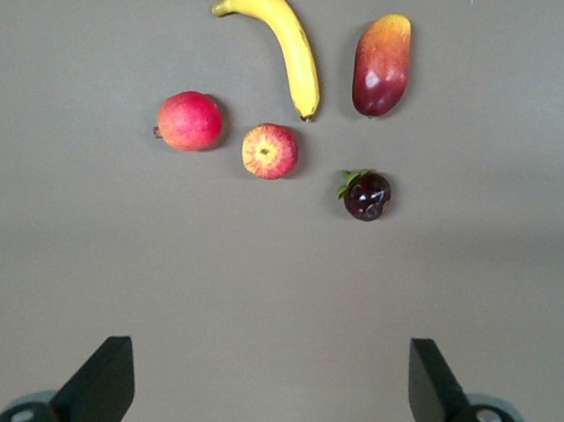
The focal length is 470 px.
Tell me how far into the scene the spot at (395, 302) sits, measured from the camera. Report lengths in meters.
0.628 m
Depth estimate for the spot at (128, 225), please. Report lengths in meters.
0.674 m
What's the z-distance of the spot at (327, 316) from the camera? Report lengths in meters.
0.648 m
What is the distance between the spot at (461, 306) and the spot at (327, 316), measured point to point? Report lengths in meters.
0.178 m
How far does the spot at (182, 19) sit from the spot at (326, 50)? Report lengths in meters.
0.195 m
